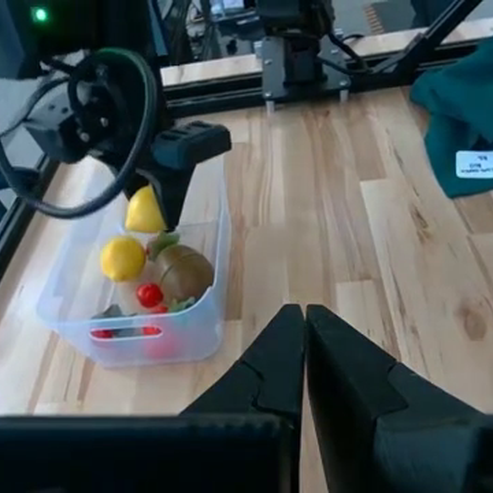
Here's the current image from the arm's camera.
gripper pushed 16 cm where it points... still short of the yellow lemon at (122, 255)? (Y/N)
Y
How much left-right adjustment before the fingers are lined up with the yellow lemon at (122, 255) in cm?
left: 15.3 cm
